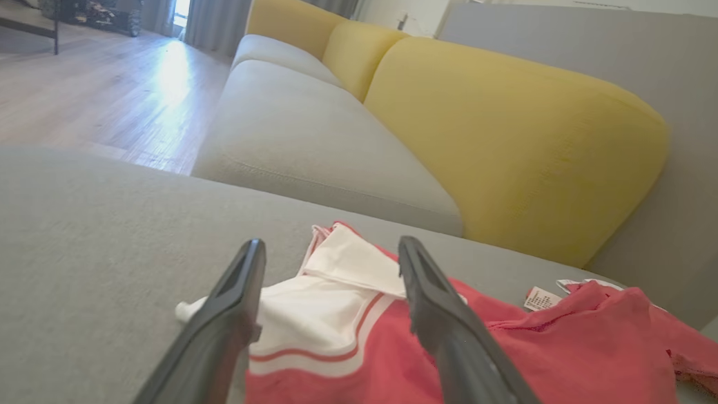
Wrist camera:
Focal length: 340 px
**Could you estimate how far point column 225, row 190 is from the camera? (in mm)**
401 mm

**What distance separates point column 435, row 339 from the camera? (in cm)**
7.9 cm

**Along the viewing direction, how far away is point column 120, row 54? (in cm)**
202.9 cm

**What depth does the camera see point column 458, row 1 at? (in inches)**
69.4 in

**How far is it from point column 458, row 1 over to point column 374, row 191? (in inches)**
61.0 in

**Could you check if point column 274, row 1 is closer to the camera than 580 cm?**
yes

